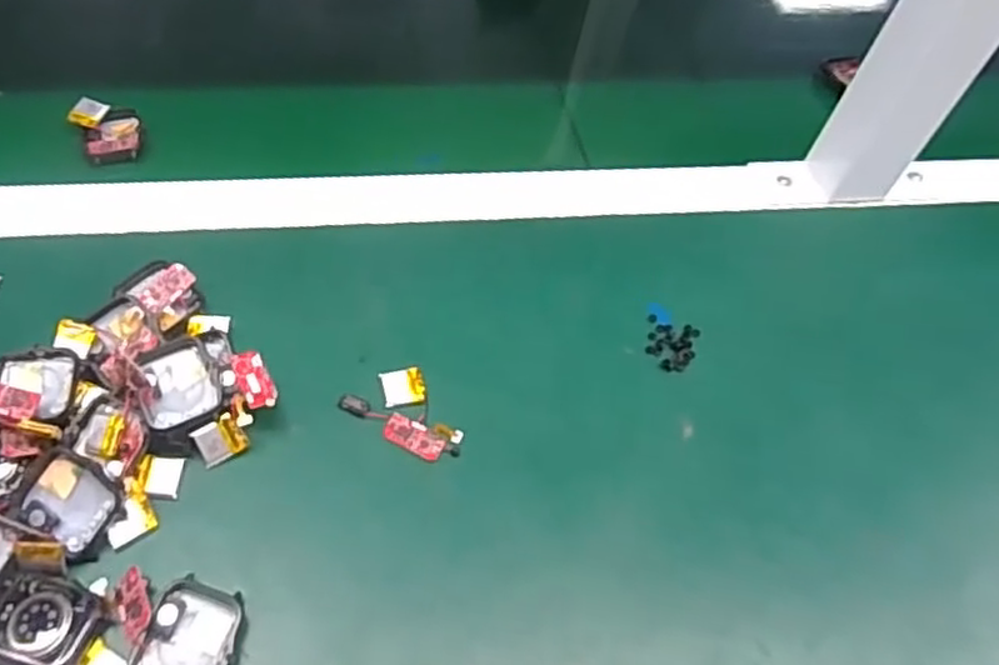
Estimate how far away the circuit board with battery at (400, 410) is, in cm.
41.1
